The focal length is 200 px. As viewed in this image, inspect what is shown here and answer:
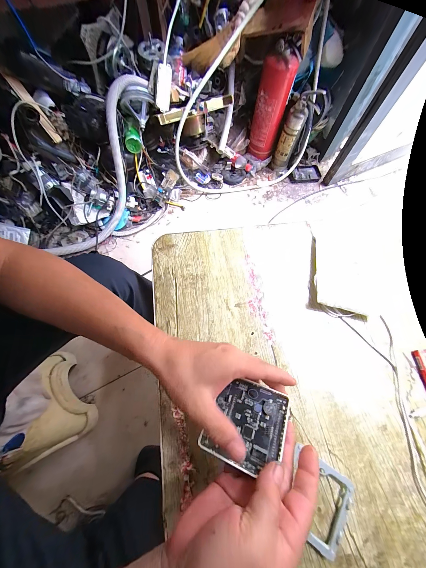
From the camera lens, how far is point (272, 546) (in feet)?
0.486

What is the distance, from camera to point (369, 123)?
2.804 ft

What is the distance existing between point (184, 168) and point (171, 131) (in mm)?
161

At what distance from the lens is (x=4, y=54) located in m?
0.680

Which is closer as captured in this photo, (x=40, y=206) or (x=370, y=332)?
(x=370, y=332)

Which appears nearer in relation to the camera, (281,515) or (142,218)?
(281,515)

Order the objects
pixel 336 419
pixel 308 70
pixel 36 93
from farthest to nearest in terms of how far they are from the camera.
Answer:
pixel 308 70
pixel 36 93
pixel 336 419

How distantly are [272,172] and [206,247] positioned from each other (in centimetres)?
102.5

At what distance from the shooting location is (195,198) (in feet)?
3.503

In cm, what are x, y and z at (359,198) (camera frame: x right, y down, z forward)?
(87.7, -51.1, 119.5)

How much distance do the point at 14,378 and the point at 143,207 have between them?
84.3 centimetres

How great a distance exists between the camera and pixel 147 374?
735mm

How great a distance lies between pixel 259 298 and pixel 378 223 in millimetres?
1311

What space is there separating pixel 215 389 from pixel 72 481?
0.772 meters

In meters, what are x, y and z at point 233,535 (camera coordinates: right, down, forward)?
(0.015, 0.188, 0.149)

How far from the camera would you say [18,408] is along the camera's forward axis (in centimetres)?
42.5

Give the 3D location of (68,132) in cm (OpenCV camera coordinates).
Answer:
(-59.0, -61.8, 81.7)

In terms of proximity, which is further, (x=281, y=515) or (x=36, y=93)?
(x=36, y=93)

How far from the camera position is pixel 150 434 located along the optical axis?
26.35 inches

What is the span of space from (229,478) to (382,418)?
25.6 cm

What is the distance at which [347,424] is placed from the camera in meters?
0.297

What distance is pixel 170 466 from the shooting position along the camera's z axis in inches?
10.52

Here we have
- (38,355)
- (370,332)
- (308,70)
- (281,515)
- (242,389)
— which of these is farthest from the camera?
(308,70)
